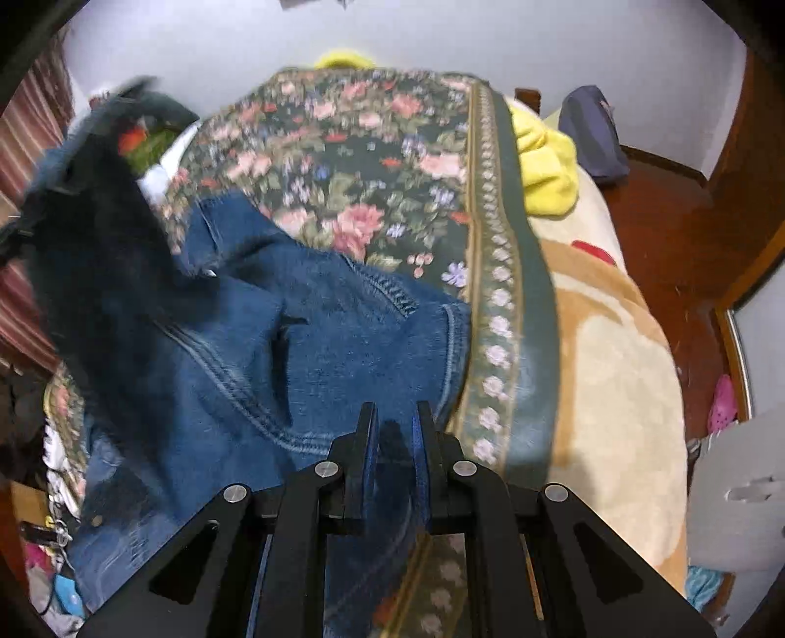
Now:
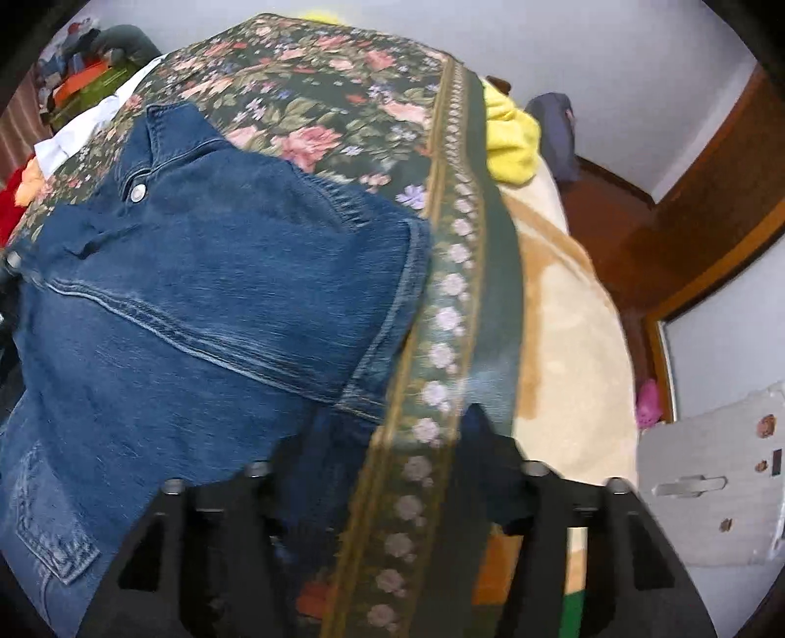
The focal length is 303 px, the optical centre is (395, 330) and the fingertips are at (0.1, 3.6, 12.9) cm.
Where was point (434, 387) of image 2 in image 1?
[484, 444]
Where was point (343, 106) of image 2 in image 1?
[380, 175]
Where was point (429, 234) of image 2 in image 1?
[469, 312]
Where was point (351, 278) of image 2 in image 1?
[405, 358]
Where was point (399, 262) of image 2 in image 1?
[442, 341]
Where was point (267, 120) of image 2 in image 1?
[314, 202]
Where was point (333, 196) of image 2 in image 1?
[386, 288]
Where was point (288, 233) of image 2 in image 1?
[350, 327]
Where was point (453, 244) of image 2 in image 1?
[493, 317]
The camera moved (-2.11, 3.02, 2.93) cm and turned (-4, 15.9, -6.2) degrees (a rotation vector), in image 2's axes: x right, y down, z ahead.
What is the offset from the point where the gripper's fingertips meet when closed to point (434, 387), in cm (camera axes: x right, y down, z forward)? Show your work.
Match in image 1: (484, 444)
Lens distortion: too large to triangulate
Estimated depth ≈ 13.9 cm
Right of the camera = (x − centre x) × depth ÷ focal length = (434 − 395) × 13.9 ÷ 303 = 1.8 cm
Down from the camera = (y − centre y) × depth ÷ focal length = (387 − 330) × 13.9 ÷ 303 = 2.6 cm
From the fingertips = (right, down, depth) − fingertips = (1.8, 2.6, 13.9) − (0.1, 3.6, 12.9) = (1.7, -1.0, 1.0) cm
Between the fingers? maybe
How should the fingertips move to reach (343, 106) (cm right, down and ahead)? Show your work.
Match in image 1: (380, 175)
Lens distortion: too large to triangulate
Estimated depth ≈ 22.1 cm
Right of the camera ≈ -4.9 cm
Down from the camera ≈ -20.9 cm
From the fingertips = (right, down, depth) − fingertips = (-4.9, -20.9, 22.1) − (0.1, 3.6, 12.9) = (-5.0, -24.5, 9.2) cm
Between the fingers? no
